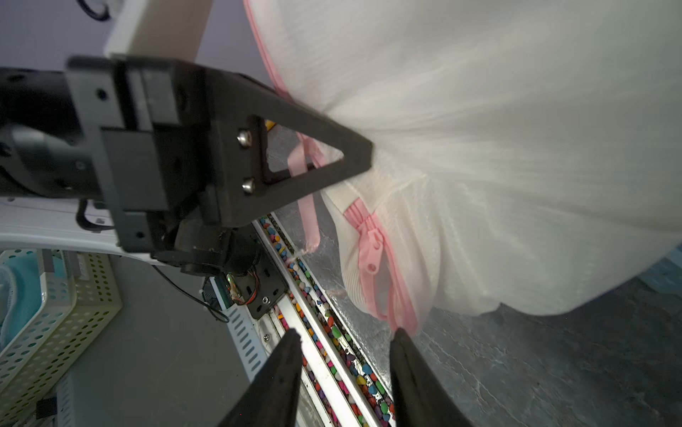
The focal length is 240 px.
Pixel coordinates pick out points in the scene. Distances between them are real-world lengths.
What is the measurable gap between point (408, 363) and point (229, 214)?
94mm

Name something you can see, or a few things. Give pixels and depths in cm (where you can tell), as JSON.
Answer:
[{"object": "pink zipper", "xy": [373, 240], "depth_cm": 13.4}, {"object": "loose pink ribbon", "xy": [310, 207]}]

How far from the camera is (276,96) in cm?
10.8

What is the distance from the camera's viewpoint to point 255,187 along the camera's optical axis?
0.384 feet

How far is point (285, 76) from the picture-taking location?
11.6 centimetres

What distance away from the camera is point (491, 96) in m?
0.087

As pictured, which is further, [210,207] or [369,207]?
[369,207]

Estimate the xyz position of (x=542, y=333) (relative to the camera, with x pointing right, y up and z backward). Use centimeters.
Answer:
(22.0, -13.0, -26.4)

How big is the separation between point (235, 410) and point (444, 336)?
295mm

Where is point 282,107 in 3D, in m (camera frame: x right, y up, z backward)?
(-0.028, 0.043, -0.110)

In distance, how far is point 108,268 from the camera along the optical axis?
51.2 cm

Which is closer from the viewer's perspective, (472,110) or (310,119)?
(472,110)

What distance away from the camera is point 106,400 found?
0.420 metres

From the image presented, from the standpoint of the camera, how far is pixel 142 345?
1.425ft

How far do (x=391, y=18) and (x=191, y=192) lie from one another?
0.100 m

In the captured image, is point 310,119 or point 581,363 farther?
point 581,363

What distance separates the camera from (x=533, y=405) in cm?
24.8

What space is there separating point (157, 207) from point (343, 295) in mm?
303
